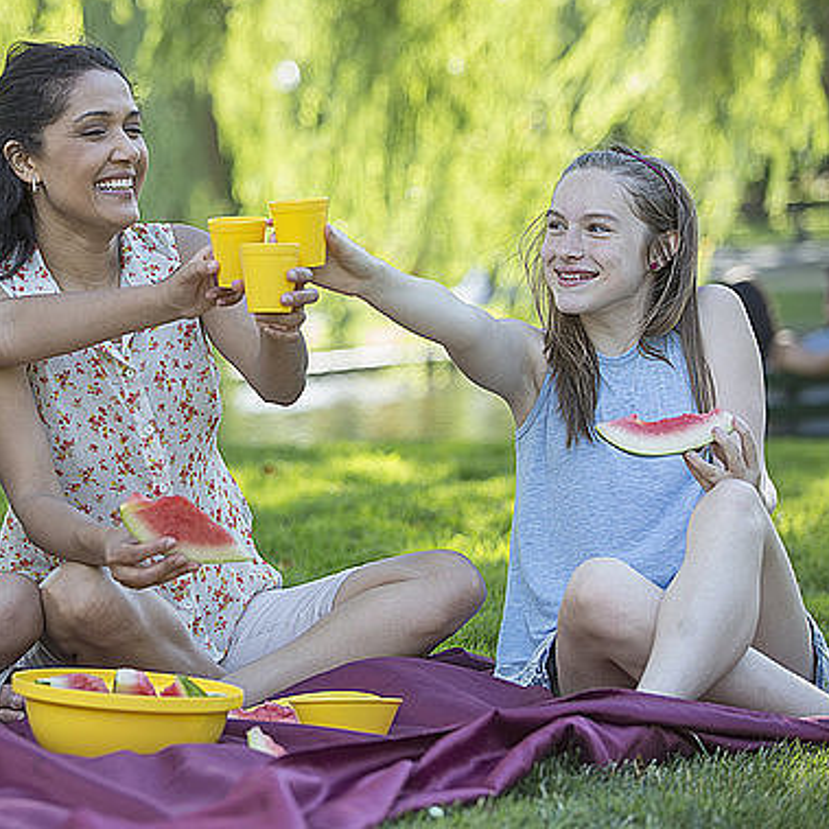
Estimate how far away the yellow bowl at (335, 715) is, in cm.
320.9
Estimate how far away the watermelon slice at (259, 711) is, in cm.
325.0
